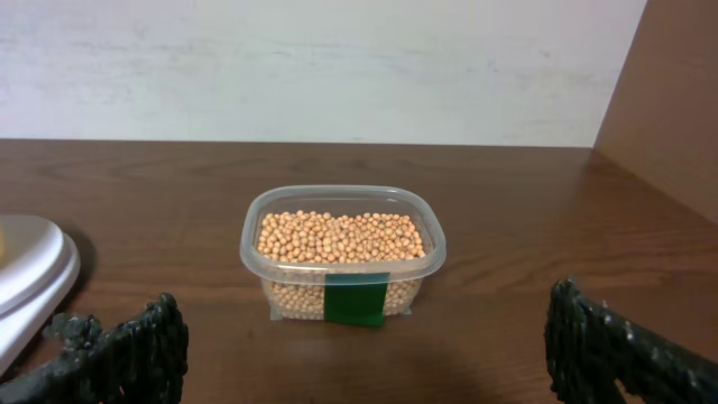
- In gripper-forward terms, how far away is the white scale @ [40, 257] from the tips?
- 6.7 inches in the pointing direction.
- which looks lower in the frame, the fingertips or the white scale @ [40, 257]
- In the frame, the fingertips appear lower than the white scale @ [40, 257].
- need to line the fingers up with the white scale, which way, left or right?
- Left, that's it.
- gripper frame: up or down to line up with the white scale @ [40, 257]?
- You'd move down.
